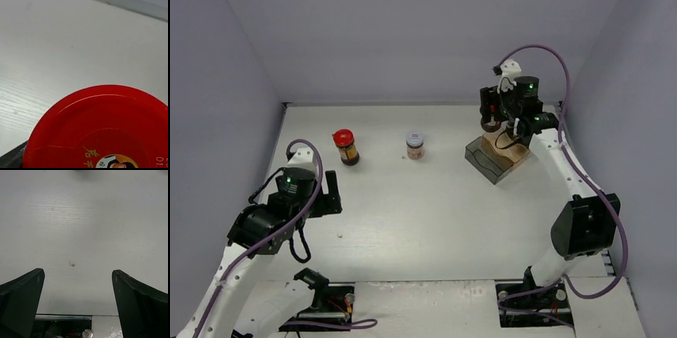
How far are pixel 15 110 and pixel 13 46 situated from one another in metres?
0.10

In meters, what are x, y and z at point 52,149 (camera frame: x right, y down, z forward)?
(-0.012, 0.025, 0.105)

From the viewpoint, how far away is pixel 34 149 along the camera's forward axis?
0.11m

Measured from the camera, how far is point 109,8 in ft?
1.53

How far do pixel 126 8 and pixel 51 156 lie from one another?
406mm

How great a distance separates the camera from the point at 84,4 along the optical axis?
0.47 metres

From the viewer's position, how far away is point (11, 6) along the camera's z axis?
1.554ft

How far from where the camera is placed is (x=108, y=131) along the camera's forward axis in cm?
10.3

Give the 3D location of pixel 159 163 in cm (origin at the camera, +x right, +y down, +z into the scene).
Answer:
(2.7, 2.9, 9.8)

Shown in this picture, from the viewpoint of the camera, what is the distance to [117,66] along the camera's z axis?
1.420 feet

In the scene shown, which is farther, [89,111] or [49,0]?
[49,0]

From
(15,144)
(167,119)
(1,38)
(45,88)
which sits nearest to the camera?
(167,119)

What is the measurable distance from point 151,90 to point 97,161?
331 millimetres

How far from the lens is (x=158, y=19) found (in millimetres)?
459

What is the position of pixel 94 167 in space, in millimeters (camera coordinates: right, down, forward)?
(4, 31, 101)

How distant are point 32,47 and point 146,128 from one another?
368 millimetres

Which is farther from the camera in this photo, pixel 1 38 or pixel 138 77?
pixel 1 38

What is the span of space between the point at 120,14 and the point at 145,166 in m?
0.39

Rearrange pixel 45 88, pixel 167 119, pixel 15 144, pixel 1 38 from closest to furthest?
pixel 167 119
pixel 15 144
pixel 45 88
pixel 1 38

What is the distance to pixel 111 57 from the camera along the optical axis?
43.8 centimetres

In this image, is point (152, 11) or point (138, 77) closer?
point (138, 77)

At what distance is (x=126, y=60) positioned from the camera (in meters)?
0.44
